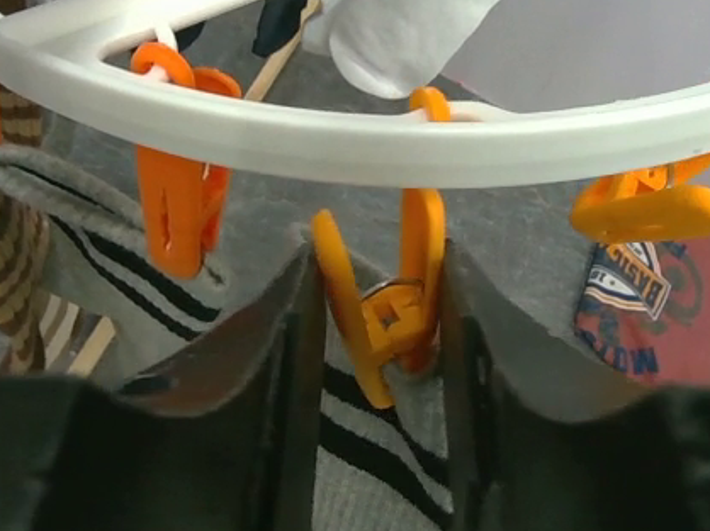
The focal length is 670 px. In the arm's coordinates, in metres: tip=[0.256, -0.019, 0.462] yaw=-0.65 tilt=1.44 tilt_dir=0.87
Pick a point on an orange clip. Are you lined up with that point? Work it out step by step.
Orange clip: at (391, 323)
Going straight down, the gripper lands at: (384, 260)
Gap right in the image ≈ -0.002 m
Gap up in the image ≈ -0.018 m
Image right, in the arm's axes = (cos(yaw), sin(yaw)) = (cos(-0.65), sin(-0.65)) = (0.796, -0.605)
Image up, in the arm's axes = (-sin(yaw), cos(yaw)) = (0.605, 0.796)
Move = gap right × image right + gap up × image up = -0.002 × (0.796, -0.605) + (-0.018) × (0.605, 0.796) = (-0.012, -0.013) m
Target = tip + move = (0.256, -0.019) + (-0.012, -0.013) = (0.244, -0.032) m
Distance to move = √((-0.012)² + (-0.013)²) = 0.018 m
Lined up (within 0.02 m)? 0.018 < 0.02, so yes
